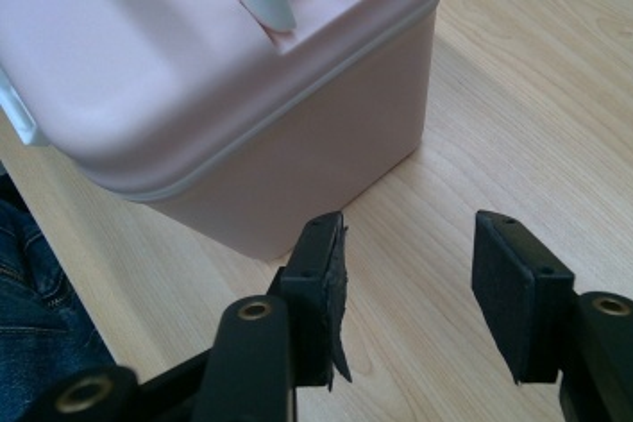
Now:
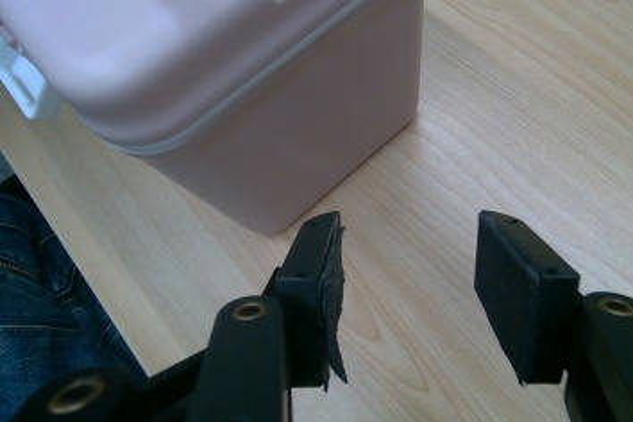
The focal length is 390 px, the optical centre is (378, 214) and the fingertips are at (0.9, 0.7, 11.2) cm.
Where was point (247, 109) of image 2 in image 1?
[249, 154]
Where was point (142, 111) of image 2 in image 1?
[140, 163]
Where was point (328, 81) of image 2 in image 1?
[331, 121]
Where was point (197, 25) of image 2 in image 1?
[198, 79]
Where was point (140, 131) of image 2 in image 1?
[140, 180]
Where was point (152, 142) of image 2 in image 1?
[154, 189]
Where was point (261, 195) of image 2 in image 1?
[260, 228]
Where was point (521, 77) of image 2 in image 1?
[528, 110]
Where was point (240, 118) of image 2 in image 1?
[242, 163]
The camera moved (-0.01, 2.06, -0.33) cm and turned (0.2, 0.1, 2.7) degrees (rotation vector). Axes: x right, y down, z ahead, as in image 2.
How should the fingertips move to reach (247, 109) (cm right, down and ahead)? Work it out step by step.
In image 1: (249, 154)
Lens distortion: small
With the camera's turn undone = (249, 154) rotated by (-0.2, -0.1, -2.7) degrees = (246, 162)
Parallax in y = 162 - 109 = 53 px
Pixels from centre = 162 - 214 = -52 px
Depth = (focal length * move down - pixels from centre * move ahead) / parallax = (390 * 2.06 - (-52) * (-0.33)) / 53 = (803.4 - 17.16) / 53 = 786.24 / 53 = 14.8 cm
Right of the camera = (x - centre x) * depth / focal length = (247 - 378) * 14.8 / 390 = -5.0 cm
Down from the camera = (y - centre y) * depth / focal length = (109 - 214) * 14.8 / 390 = -4.0 cm
Offset = (right, down, depth) - fingertips = (-5.0, -4.0, 14.8) - (0.9, 0.7, 11.2) = (-5.9, -4.7, 3.6) cm
Between the fingers? no
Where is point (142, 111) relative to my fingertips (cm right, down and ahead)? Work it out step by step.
In image 1: (140, 163)
Lens distortion: small
With the camera's turn undone = (140, 163) rotated by (-0.2, -0.1, -2.7) degrees = (137, 176)
Parallax in y = 176 - 111 = 65 px
Pixels from centre = 176 - 214 = -38 px
Depth = (focal length * move down - pixels from centre * move ahead) / parallax = (390 * 2.06 - (-38) * (-0.33)) / 65 = (803.4 - 12.54) / 65 = 790.86 / 65 = 12.2 cm
Right of the camera = (x - centre x) * depth / focal length = (142 - 378) * 12.2 / 390 = -7.4 cm
Down from the camera = (y - centre y) * depth / focal length = (111 - 214) * 12.2 / 390 = -3.2 cm
Offset = (right, down, depth) - fingertips = (-7.4, -3.2, 12.2) - (0.9, 0.7, 11.2) = (-8.3, -3.9, 1.0) cm
Between the fingers? no
